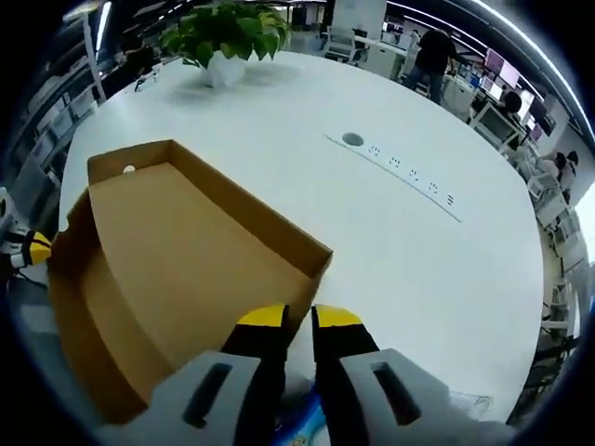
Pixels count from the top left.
Input: Can you tell me whether pixel column 189, row 312 or pixel column 419, row 189 is closer to the camera?
a: pixel column 189, row 312
b: pixel column 419, row 189
Output: a
Input: Do you think pixel column 234, row 101 or pixel column 322, row 166 is closer to the camera?
a: pixel column 322, row 166
b: pixel column 234, row 101
Output: a
Input: Please identify which of pixel column 179, row 203 and pixel column 193, row 82 is nearest the camera.
a: pixel column 193, row 82
b: pixel column 179, row 203
Output: b
Input: Depth estimate for pixel column 178, row 290, please.
a: 0.137 m
b: 0.220 m
Output: a
Input: Can you measure pixel column 178, row 290 to pixel column 179, row 203?
a: 0.114 m
b: 0.343 m
c: 0.198 m
Output: a
Input: Can you measure pixel column 322, row 166 to pixel column 234, row 101?
a: 0.309 m
b: 0.602 m
Output: a
